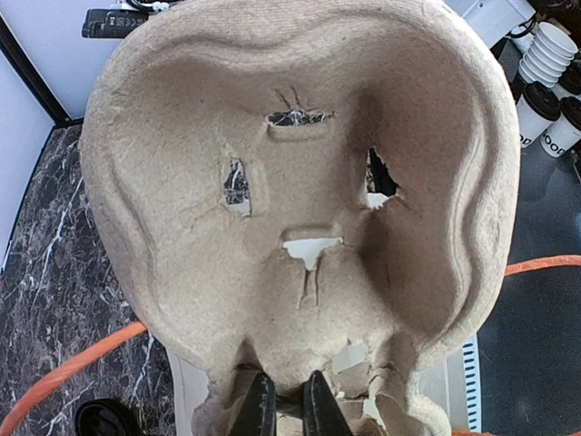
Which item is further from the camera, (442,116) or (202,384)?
(202,384)

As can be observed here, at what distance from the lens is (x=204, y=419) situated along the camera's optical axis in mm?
86

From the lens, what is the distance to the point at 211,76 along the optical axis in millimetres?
62

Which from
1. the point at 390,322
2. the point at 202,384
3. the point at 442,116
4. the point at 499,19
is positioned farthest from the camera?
the point at 202,384

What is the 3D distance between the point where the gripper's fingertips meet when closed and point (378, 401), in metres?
0.035

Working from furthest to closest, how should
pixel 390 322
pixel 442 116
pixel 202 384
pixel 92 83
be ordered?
pixel 92 83, pixel 202 384, pixel 390 322, pixel 442 116

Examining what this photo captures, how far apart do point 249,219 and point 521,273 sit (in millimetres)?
488

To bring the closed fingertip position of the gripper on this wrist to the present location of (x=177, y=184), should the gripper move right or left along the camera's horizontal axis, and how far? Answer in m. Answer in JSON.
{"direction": "left", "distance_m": 0.031}

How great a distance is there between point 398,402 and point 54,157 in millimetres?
746

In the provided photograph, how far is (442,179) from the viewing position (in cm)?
6.5

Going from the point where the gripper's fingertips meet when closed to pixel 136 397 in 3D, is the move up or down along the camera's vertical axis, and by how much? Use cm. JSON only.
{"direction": "down", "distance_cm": 19.2}

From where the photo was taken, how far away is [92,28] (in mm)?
169

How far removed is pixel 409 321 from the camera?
83mm

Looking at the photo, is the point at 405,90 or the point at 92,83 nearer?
the point at 405,90

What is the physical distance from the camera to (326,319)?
0.091 metres

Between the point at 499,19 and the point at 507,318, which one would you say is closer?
the point at 499,19

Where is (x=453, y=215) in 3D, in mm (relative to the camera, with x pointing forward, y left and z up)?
(61, -37, 1)

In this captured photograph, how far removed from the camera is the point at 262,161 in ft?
0.328

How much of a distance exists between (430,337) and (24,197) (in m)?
0.771

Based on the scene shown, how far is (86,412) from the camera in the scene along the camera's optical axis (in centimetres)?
30.1

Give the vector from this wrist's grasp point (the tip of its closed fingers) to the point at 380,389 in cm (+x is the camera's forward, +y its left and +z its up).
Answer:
(0.0, -3.1, -0.4)

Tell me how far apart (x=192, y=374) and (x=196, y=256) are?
341 mm

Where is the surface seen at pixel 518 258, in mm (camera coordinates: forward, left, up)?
(400, -381, -63)

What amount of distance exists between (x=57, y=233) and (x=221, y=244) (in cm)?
53.8

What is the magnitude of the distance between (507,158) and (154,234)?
82mm

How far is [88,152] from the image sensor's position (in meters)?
0.060

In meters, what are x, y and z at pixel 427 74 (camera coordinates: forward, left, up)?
(0.056, -0.031, 0.031)
